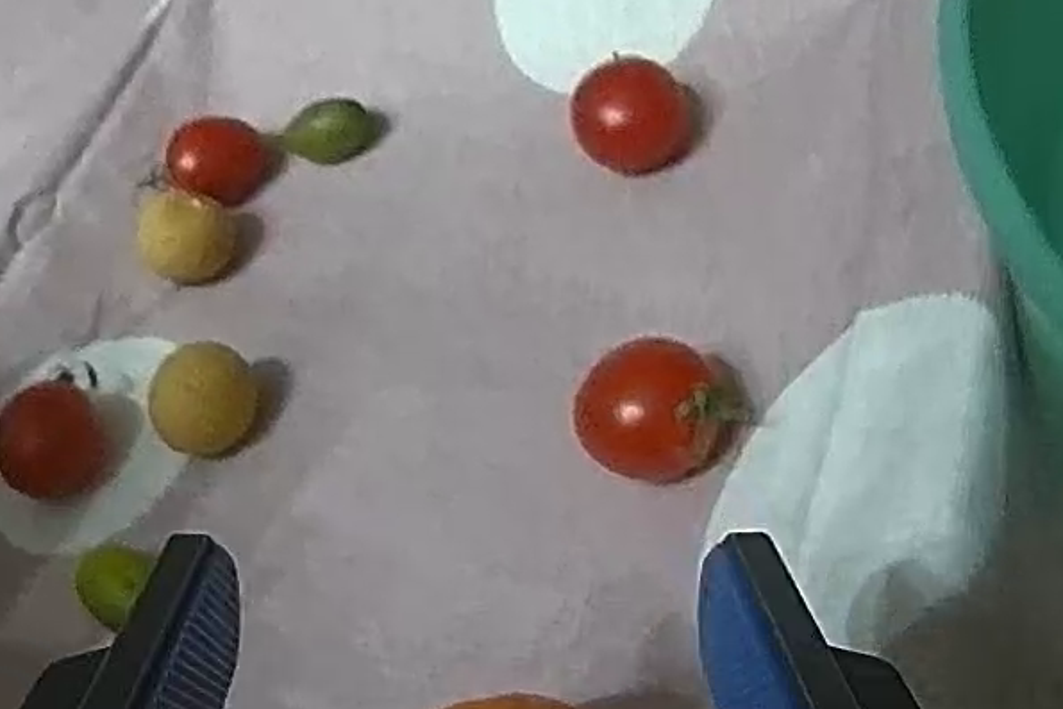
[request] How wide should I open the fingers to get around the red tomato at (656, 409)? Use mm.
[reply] approx. 28 millimetres
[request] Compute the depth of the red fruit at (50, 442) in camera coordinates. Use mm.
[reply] approx. 261 millimetres
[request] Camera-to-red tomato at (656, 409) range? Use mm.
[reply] approx. 198 millimetres
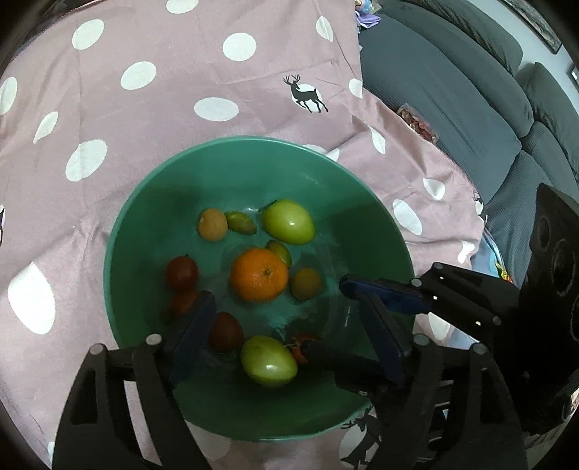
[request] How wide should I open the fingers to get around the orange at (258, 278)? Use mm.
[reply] approx. 42 millimetres
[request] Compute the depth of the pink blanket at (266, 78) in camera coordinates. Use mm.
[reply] approx. 354 millimetres
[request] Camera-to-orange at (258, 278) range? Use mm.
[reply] approx. 155 millimetres
